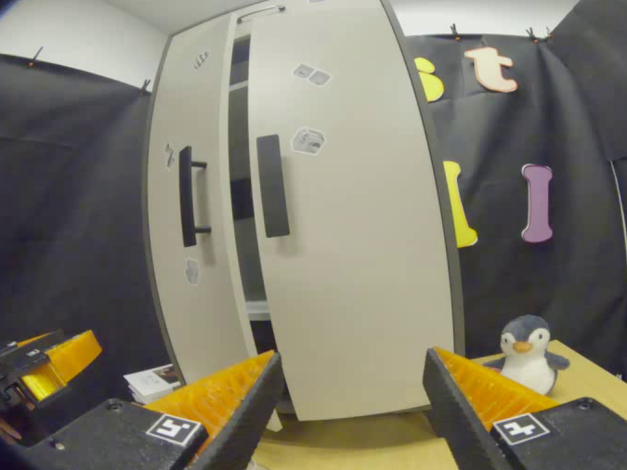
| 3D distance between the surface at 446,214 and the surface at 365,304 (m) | 0.18 |
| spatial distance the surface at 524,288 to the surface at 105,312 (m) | 1.44 |
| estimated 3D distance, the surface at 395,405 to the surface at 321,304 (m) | 0.22 |
